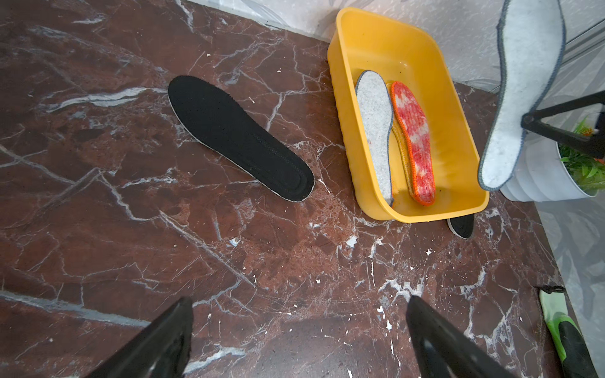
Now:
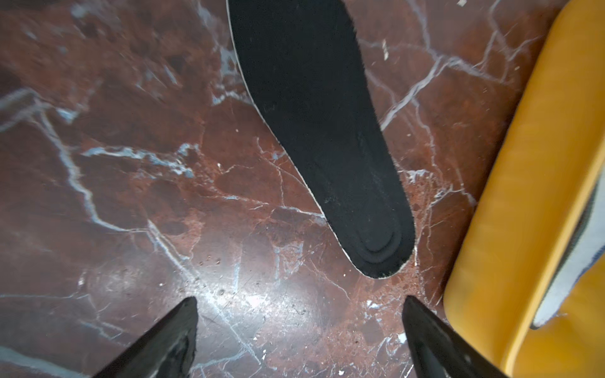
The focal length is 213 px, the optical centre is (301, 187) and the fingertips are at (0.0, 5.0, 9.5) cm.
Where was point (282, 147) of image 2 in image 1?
[219, 152]
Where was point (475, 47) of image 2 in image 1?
[296, 83]
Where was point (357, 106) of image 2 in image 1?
[247, 123]
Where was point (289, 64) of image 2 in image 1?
[207, 119]
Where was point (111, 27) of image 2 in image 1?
[126, 133]
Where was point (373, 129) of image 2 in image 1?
[261, 131]
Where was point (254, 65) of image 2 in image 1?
[192, 125]
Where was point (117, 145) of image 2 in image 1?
[137, 178]
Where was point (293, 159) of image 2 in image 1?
[227, 156]
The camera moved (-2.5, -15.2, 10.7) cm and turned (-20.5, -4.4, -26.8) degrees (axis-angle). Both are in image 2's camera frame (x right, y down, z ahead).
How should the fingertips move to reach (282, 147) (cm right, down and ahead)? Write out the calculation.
In image 1: (219, 152)
Lens distortion: small
Without the rotation = (219, 152) rotated by (20.5, 4.4, 26.8) degrees = (272, 33)
Shift in y = 33 - 147 = -114 px
Pixels from centre = 33 - 187 = -154 px
Depth = (focal length × move down - pixels from centre × move ahead) / shift = (213 × (-15.2) - (-154) × 10.7) / (-114) = (-3237.6 - (-1647.8)) / (-114) = -1589.8 / (-114) = 13.9 cm
Right of the camera = (x - centre x) × depth / focal length = (282 - 301) × 13.9 / 213 = -1.2 cm
Down from the camera = (y - centre y) × depth / focal length = (147 - 187) × 13.9 / 213 = -2.6 cm
Offset = (right, down, depth) - fingertips = (-1.2, -2.6, 13.9) - (0.0, 5.0, 9.5) = (-1.2, -7.6, 4.4) cm
Would the fingertips close on that exact spot? no
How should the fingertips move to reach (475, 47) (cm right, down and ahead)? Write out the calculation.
In image 1: (296, 83)
Lens distortion: small, but non-square pixels can throw off triangulation
Depth ≈ 17.9 cm
Right of the camera ≈ 14.7 cm
Down from the camera ≈ -11.1 cm
Offset = (right, down, depth) - fingertips = (14.7, -11.1, 17.9) - (0.0, 5.0, 9.5) = (14.7, -16.1, 8.4) cm
Would the fingertips close on that exact spot? no
